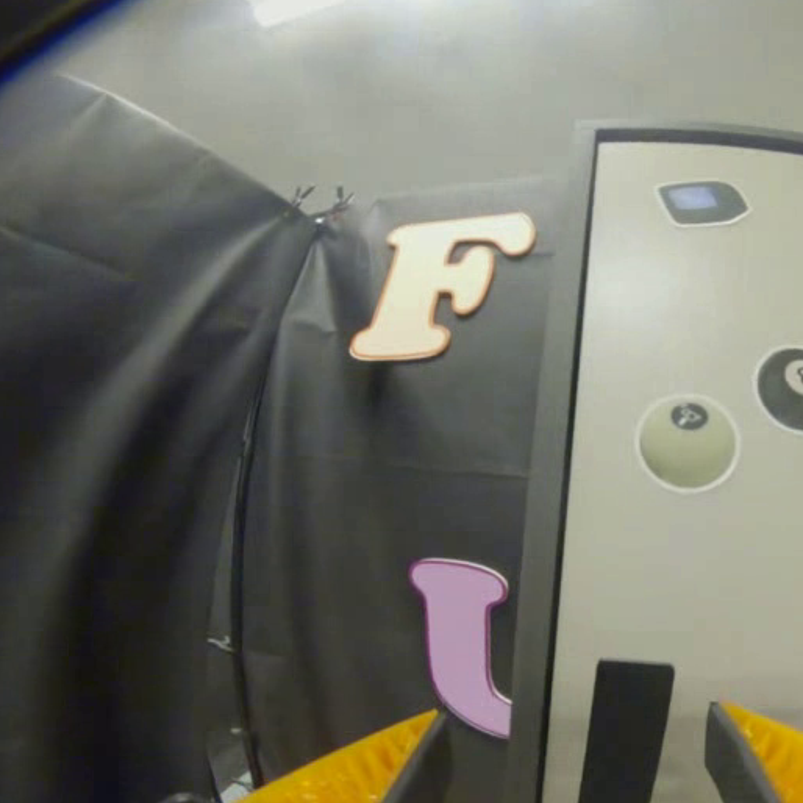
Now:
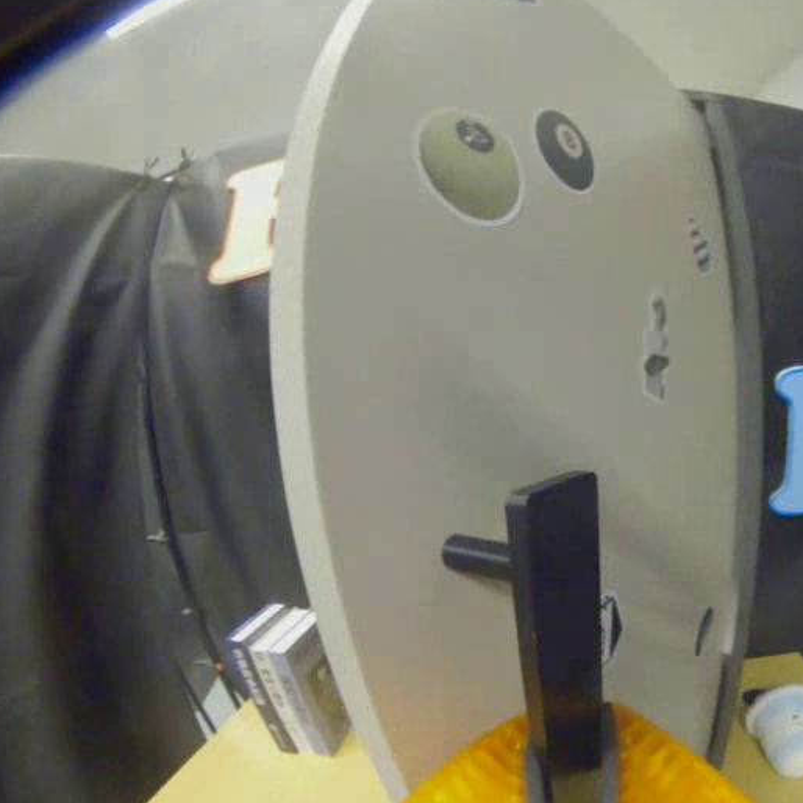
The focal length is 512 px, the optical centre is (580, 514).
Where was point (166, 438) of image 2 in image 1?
[258, 538]
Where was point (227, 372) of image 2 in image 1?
[346, 483]
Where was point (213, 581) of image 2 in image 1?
[277, 711]
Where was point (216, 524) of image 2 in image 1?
[296, 648]
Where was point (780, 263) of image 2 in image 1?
out of view
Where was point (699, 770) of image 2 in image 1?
moved
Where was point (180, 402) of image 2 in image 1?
[283, 502]
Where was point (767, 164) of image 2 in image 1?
out of view
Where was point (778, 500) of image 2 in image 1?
out of view
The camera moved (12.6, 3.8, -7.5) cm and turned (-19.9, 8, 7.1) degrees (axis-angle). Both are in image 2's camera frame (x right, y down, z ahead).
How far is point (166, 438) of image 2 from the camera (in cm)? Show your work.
Match in image 1: (258, 538)
Lens distortion: too large to triangulate
Depth ≈ 65.0 cm
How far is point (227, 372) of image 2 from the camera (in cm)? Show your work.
Match in image 1: (346, 483)
Lens distortion: too large to triangulate
Depth ≈ 63.8 cm
